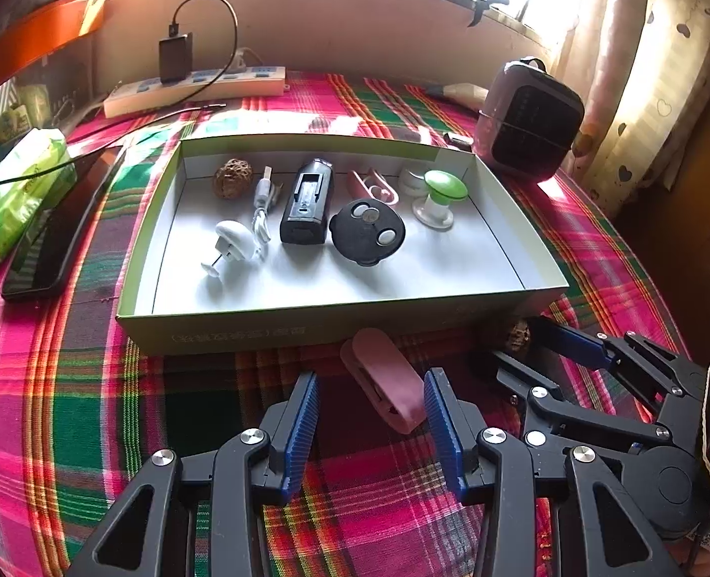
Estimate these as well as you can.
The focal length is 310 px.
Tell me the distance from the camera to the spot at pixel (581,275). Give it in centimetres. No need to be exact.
24
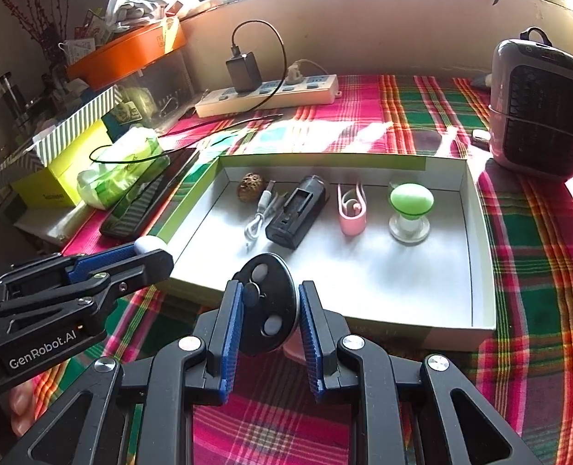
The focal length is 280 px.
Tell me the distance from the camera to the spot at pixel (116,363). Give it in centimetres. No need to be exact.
6
